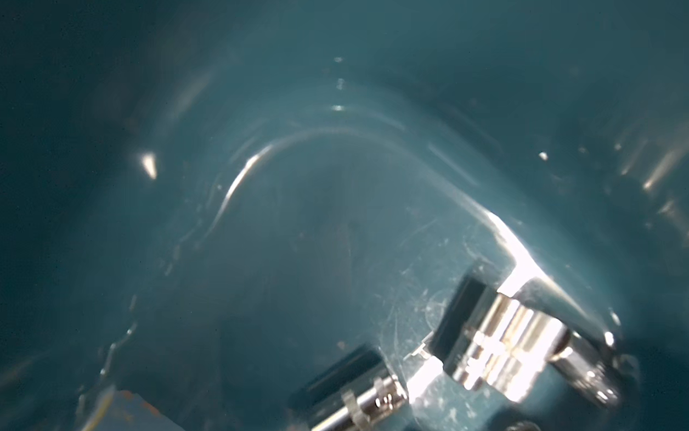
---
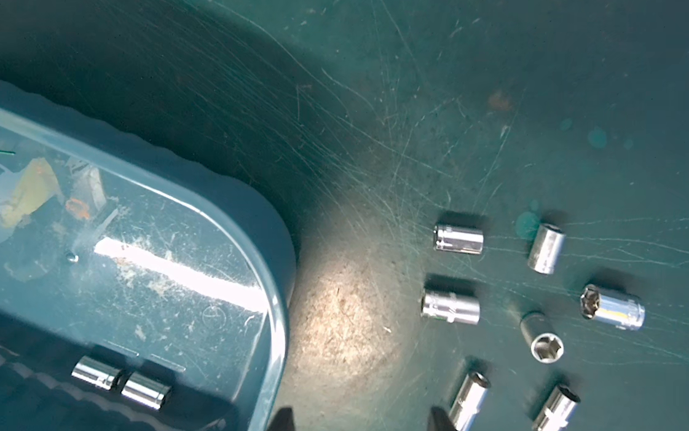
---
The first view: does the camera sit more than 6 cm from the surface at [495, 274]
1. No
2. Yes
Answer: 2
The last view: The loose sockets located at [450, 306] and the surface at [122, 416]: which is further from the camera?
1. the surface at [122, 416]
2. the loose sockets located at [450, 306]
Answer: 1
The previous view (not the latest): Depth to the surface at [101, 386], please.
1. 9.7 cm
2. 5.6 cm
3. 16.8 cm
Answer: 1
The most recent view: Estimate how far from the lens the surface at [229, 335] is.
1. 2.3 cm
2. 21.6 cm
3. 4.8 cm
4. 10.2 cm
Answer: 2
